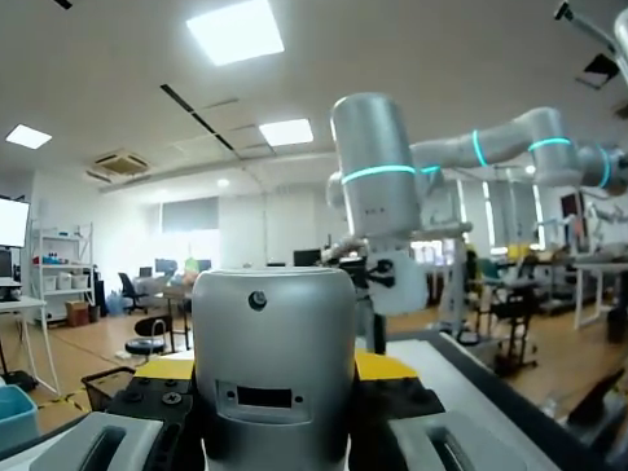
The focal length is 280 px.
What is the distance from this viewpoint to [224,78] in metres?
2.106

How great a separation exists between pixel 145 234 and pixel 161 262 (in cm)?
83.8

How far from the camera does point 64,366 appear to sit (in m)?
1.505

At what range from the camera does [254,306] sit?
0.226 feet

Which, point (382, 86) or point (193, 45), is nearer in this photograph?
point (193, 45)

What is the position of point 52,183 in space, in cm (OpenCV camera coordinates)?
(-437.2, -91.8, 298.9)

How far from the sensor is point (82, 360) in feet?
5.808

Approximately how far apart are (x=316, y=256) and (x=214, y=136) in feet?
8.580

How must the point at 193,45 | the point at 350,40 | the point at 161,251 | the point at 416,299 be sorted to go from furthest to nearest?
the point at 161,251 → the point at 350,40 → the point at 193,45 → the point at 416,299

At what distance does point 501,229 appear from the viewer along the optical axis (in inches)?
165.49

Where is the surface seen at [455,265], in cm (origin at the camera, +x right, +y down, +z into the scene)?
(119.2, 25.0, 208.4)

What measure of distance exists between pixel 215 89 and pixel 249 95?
352 millimetres

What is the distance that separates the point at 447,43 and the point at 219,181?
4170 millimetres

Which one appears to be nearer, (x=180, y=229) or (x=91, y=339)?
(x=91, y=339)

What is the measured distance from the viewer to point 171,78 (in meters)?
1.908

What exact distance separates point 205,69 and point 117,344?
124.09 inches

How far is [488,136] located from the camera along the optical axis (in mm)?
575

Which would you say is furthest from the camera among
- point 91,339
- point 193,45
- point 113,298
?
point 113,298

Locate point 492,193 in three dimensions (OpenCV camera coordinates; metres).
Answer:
(3.508, -0.802, 4.487)

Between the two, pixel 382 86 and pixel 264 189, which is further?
pixel 264 189

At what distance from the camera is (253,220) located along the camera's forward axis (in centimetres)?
495.7

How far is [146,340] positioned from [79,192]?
13.054ft

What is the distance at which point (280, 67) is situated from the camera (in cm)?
207.9
